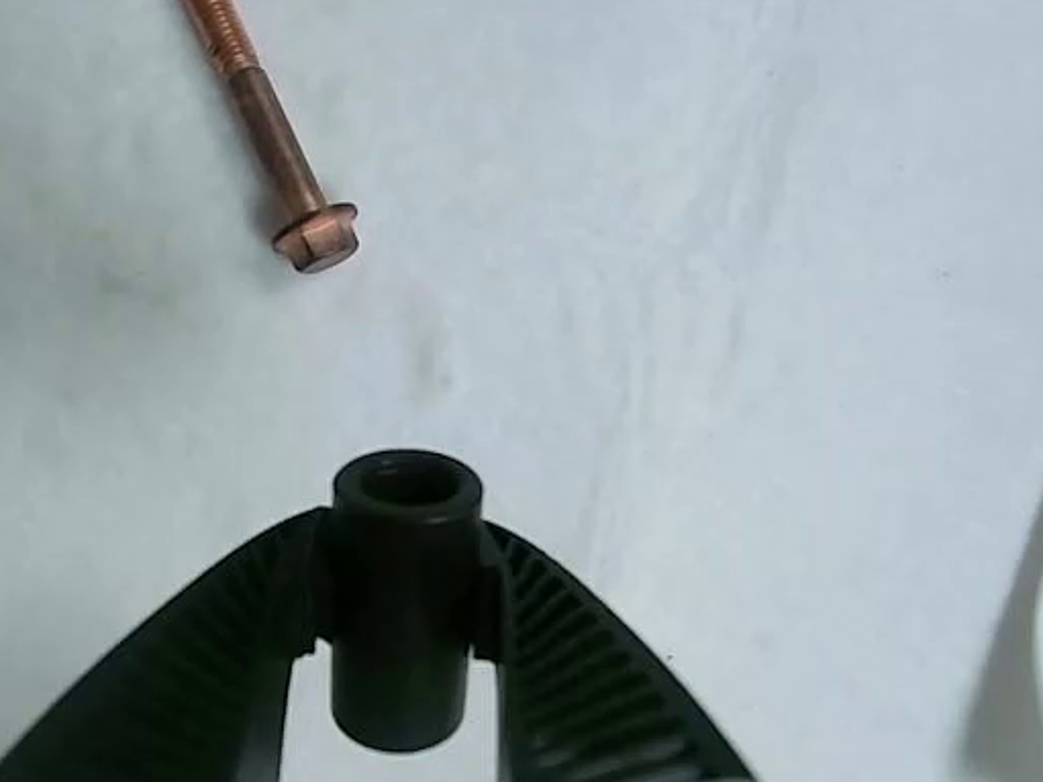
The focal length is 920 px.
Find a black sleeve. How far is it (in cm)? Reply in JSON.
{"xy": [405, 627], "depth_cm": 12.3}
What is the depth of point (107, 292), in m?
0.203
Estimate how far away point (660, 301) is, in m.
0.223
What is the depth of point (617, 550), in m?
0.221
